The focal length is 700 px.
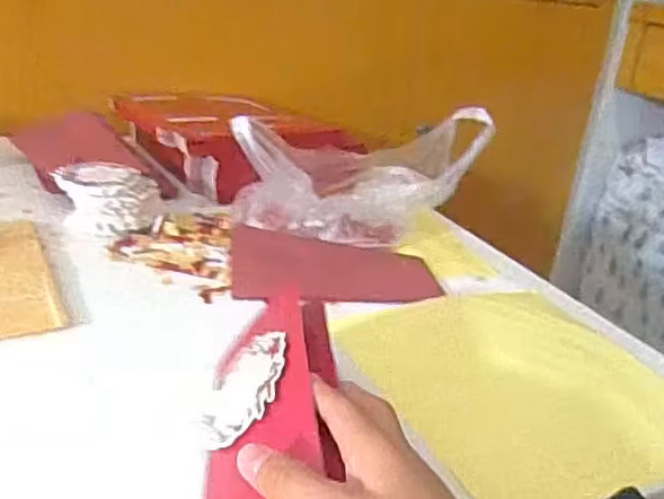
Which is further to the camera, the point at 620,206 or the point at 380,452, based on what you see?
the point at 620,206

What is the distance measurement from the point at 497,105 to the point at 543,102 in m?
0.092

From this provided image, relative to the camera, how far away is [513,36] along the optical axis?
4.567 feet

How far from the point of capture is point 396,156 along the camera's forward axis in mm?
680

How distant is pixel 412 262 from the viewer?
65.7cm

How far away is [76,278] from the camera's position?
1.807ft

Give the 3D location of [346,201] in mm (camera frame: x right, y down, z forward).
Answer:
(14, -45, 657)

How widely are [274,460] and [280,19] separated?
1.206 meters

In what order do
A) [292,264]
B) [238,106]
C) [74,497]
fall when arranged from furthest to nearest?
1. [238,106]
2. [292,264]
3. [74,497]

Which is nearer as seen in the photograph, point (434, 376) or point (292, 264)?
point (434, 376)

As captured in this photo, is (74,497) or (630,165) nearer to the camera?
(74,497)

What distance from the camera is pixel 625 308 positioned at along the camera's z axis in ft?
4.584

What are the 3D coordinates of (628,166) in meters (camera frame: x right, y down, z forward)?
(0.581, -0.162, 1.374)

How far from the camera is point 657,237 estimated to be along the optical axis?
133.2 centimetres

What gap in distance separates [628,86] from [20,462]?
4.375 ft

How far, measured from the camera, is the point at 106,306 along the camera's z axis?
1.715 ft

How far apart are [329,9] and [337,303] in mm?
958

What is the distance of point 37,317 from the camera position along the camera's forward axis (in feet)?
1.627

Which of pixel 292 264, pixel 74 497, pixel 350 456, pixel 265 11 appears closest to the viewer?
pixel 350 456

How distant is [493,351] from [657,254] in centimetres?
95.9

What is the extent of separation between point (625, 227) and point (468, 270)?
86.0 centimetres

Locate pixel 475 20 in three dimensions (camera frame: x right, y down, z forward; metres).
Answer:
(0.284, -0.453, 1.392)

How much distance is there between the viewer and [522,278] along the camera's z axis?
0.647m
